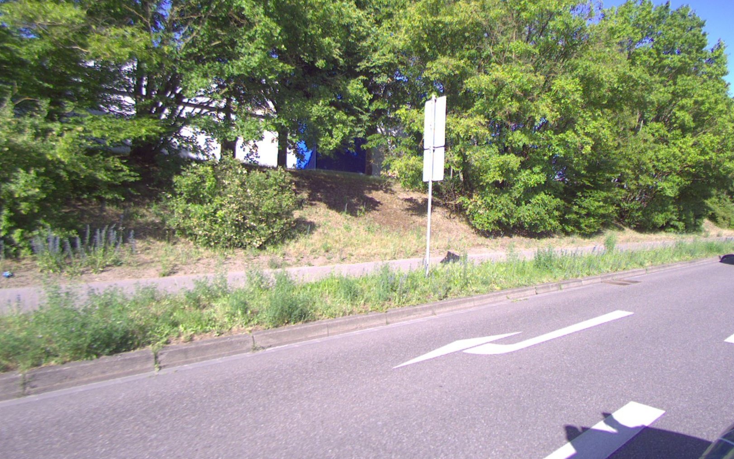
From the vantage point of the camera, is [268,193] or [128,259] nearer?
[128,259]

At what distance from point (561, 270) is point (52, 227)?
1045 centimetres

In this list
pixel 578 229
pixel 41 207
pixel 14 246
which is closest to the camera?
pixel 14 246

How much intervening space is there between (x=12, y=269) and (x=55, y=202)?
1704mm

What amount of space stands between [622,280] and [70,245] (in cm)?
1178

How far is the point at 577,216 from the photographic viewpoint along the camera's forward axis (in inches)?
855

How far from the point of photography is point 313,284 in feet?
23.6

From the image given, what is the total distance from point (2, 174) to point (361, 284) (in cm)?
644

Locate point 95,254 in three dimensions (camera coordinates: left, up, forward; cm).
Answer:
(506, -45, 847)

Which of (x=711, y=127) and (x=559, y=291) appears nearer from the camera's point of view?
(x=559, y=291)

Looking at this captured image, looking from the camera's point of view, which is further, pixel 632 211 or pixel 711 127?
pixel 632 211

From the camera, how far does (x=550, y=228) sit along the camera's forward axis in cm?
2137

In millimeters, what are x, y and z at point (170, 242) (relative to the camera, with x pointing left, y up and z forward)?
(4277, -267, 9853)

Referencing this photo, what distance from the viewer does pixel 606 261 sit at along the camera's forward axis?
12145 mm

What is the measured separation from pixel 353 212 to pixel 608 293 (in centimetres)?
826

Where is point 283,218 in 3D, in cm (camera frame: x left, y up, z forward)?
(207, 25, 1115)

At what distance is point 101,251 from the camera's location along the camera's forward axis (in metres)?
8.73

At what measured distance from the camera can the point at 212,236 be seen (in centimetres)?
993

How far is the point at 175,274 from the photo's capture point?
859cm

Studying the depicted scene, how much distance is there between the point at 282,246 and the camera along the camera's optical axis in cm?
1070

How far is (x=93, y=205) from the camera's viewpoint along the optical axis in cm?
1041

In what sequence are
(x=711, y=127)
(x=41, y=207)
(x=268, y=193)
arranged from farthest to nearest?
(x=711, y=127)
(x=268, y=193)
(x=41, y=207)

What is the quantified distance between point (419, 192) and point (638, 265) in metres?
9.05
